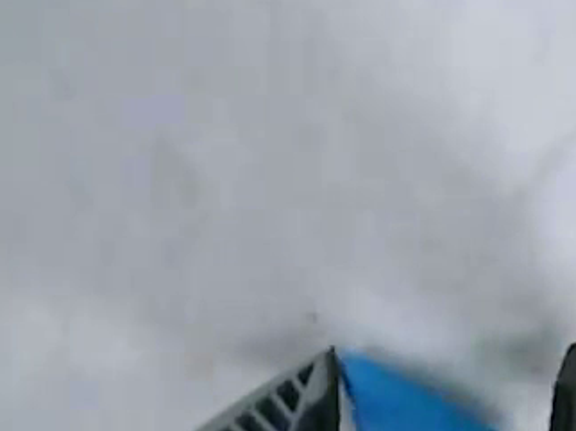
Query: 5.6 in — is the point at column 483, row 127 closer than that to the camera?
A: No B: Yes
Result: B
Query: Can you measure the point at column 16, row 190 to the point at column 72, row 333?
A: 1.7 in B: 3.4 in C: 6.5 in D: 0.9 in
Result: D
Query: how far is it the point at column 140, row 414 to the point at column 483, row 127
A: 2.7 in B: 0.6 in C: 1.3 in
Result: A
